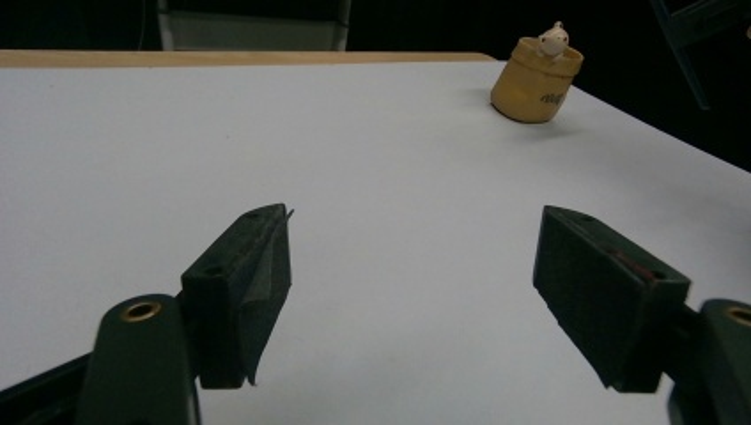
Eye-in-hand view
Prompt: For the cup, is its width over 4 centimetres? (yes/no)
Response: yes

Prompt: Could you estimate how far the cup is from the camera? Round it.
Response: 42 centimetres

